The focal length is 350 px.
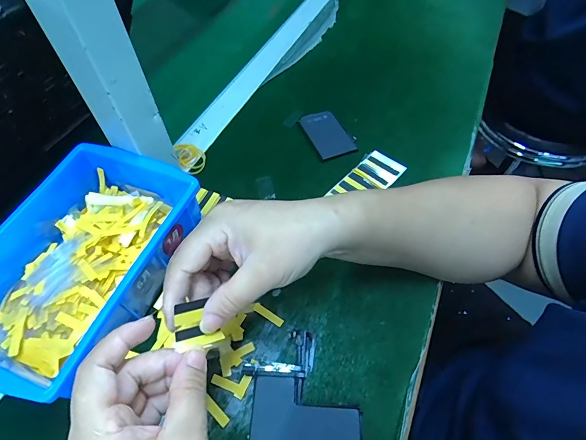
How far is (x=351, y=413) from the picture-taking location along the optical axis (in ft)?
0.806

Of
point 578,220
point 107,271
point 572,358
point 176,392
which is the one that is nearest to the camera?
point 176,392

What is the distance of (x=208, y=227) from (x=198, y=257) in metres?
0.019

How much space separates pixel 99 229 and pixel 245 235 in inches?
7.92

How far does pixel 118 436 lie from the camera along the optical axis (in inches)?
6.30

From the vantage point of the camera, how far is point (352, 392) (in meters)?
0.271

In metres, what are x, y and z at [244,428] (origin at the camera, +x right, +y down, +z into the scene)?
(-0.036, 0.156, 0.259)

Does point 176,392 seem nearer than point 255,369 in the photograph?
Yes

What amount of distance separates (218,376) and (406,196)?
206 millimetres

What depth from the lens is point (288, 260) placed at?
21.0 cm

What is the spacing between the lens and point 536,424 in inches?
8.29

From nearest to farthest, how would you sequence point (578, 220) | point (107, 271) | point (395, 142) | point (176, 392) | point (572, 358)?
point (176, 392), point (572, 358), point (578, 220), point (107, 271), point (395, 142)

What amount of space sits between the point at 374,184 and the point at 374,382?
201mm

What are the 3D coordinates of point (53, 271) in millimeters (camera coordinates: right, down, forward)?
(-211, 46, 306)

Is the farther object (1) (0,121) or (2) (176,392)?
(1) (0,121)

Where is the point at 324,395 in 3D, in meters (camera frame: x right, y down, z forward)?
(0.025, 0.137, 0.270)

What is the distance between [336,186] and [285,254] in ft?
0.616

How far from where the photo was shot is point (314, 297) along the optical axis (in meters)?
0.315

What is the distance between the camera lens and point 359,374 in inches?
10.98

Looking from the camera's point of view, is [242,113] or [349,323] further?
[242,113]

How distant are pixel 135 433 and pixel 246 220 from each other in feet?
0.398

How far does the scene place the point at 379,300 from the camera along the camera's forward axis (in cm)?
31.6

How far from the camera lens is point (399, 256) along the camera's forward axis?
273 millimetres
